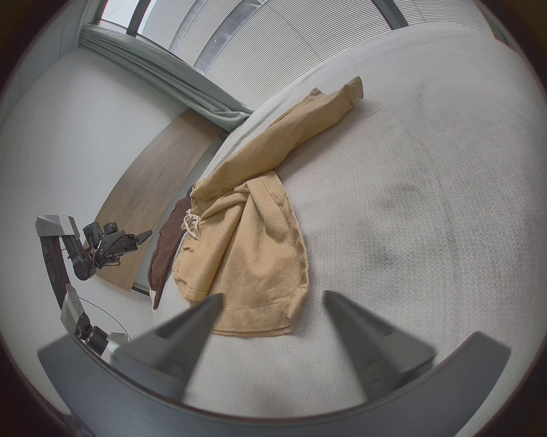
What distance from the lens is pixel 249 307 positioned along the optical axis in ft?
0.358

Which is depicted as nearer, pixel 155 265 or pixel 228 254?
pixel 228 254

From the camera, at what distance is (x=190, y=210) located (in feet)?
1.247

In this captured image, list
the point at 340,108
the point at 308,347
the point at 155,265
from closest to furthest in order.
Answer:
1. the point at 308,347
2. the point at 340,108
3. the point at 155,265

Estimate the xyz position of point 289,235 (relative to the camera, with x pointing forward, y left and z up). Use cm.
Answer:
(12.3, -1.4, -1.3)

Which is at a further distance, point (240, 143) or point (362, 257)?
point (240, 143)

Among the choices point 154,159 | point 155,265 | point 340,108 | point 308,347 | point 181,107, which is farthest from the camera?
point 181,107

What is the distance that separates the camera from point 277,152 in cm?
17.0

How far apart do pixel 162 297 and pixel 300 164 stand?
0.520m

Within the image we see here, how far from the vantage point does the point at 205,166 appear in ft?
3.599

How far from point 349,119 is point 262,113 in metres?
0.647

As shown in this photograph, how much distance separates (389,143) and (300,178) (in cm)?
9.2

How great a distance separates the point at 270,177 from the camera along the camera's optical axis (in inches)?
7.15

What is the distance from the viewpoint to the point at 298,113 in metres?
0.146

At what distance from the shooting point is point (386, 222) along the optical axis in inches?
2.87

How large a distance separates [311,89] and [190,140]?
1.095 meters

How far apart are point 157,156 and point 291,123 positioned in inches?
45.32

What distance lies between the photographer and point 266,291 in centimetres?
10.6

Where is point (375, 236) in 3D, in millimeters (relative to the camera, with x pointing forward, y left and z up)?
(75, -59, -10)

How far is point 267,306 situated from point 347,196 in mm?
101

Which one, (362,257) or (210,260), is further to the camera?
(210,260)

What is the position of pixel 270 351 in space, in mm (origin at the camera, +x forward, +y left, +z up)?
(83, 2, -93)

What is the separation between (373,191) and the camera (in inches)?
3.43
